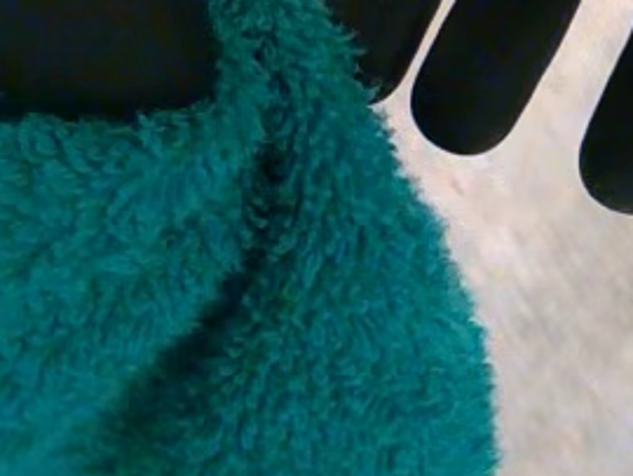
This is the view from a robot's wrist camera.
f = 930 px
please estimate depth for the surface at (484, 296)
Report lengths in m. about 0.724 meters
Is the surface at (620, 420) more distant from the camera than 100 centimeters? no
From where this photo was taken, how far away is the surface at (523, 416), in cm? about 69.2 centimeters
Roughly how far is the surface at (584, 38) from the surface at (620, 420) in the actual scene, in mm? about 288 millimeters
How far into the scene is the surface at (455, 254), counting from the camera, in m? about 0.740 meters
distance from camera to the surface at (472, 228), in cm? about 73.5 centimeters
